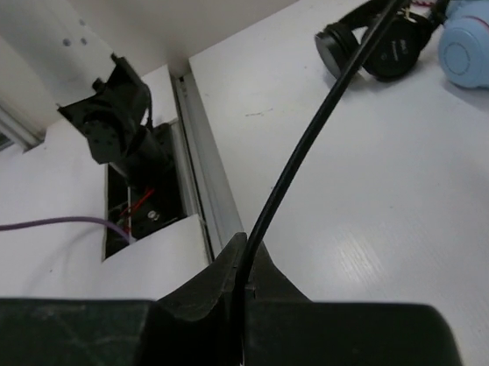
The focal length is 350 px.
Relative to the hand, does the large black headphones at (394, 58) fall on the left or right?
right

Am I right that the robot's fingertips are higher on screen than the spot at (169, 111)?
no

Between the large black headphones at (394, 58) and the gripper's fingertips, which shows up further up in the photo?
the large black headphones at (394, 58)

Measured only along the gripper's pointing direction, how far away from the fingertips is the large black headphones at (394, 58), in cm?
29.5

